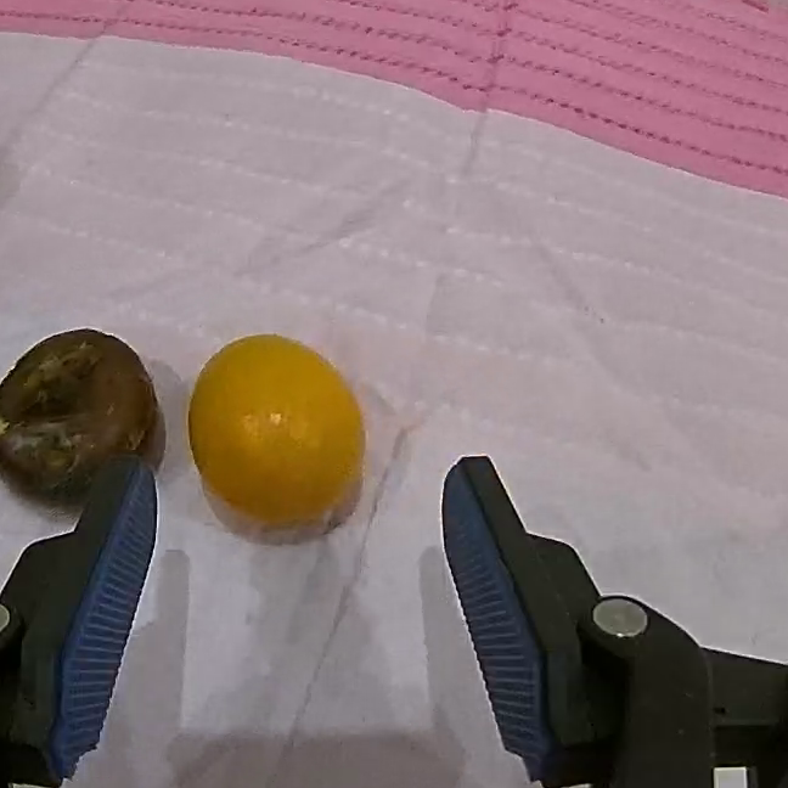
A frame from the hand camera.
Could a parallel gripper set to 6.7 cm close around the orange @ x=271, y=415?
Yes.
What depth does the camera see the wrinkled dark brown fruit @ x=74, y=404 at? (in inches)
6.2 in.
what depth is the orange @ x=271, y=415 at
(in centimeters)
14.3 cm.
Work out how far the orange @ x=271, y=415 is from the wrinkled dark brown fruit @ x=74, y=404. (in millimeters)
46 mm.
